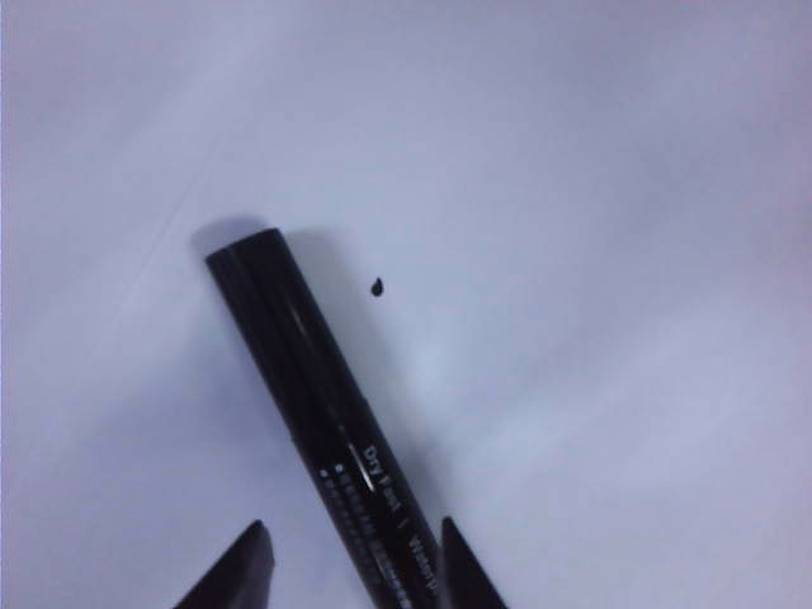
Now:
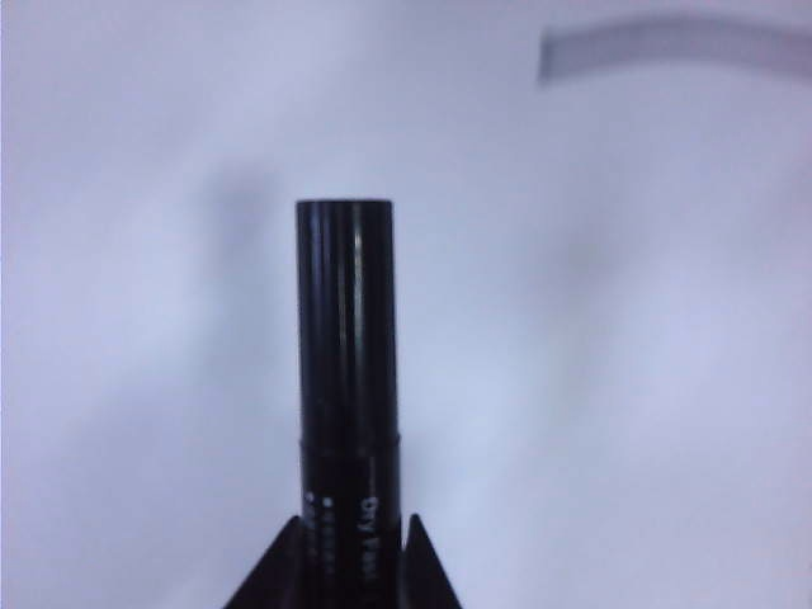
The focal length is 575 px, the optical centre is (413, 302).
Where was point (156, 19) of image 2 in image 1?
out of view
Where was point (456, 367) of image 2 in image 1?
[528, 158]
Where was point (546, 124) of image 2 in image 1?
out of view
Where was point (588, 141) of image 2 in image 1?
out of view
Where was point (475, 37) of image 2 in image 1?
out of view
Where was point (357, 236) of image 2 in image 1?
moved
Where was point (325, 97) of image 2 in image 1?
out of view
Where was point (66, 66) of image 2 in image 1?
out of view
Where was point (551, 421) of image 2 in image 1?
[637, 237]
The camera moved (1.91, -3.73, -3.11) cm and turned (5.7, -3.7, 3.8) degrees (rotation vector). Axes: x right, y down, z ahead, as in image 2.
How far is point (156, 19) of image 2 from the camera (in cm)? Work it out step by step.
Same point in image 1: out of view, so can't triangulate
Estimated depth ~ 14.6 cm
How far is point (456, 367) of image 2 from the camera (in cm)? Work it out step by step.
Same point in image 1: (528, 158)
Lens distortion: small
Without the rotation = (528, 158) rotated by (-5.7, 3.7, -3.8) degrees = (556, 207)
Disparity in y = 207 - 367 = -160 px
Pixels from centre = 207 - 302 = -95 px
Depth = (focal length * move down - pixels from centre * move ahead) / disparity = (575 * (-3.73) - (-95) * (-3.11)) / (-160) = (-2144.75 - 295.45) / (-160) = -2440.2 / (-160) = 15.3 cm
